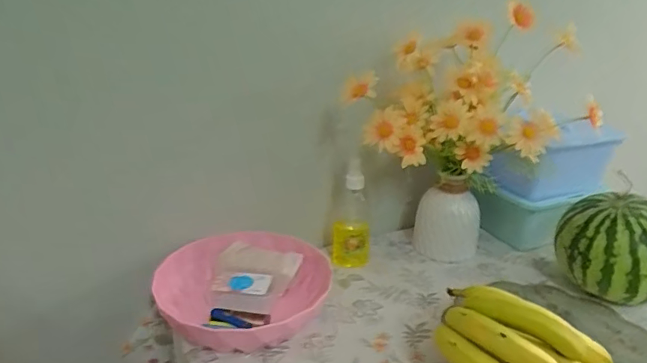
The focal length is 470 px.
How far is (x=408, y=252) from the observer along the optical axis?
82.8 cm

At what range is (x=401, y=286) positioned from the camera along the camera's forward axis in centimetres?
73.0

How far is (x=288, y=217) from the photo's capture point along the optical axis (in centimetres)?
76.6

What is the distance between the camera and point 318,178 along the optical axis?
720 millimetres

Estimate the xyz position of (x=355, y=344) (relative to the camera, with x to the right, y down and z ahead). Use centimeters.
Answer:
(4.2, 21.0, 60.2)

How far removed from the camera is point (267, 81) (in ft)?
1.506

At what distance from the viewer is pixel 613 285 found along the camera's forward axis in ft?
2.128

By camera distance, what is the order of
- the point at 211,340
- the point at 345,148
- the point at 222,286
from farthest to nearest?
the point at 345,148, the point at 222,286, the point at 211,340

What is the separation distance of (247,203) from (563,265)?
492mm

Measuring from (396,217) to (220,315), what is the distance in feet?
1.302

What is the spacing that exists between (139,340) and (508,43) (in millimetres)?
737

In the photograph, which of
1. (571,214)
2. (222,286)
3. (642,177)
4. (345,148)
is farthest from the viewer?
(642,177)

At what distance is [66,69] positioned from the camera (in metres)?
0.471

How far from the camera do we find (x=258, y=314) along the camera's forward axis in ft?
2.087

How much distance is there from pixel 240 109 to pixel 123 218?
0.302 metres

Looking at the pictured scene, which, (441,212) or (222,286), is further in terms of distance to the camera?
(441,212)

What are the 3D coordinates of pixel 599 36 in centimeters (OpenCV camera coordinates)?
(69.2, -36.2, 118.1)

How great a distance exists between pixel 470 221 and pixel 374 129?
274mm

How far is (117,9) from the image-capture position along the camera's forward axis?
347 millimetres

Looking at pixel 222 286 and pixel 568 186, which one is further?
pixel 568 186

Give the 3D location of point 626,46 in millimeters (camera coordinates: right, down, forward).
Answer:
(788, -351, 1225)

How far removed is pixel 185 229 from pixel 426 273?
0.394 metres
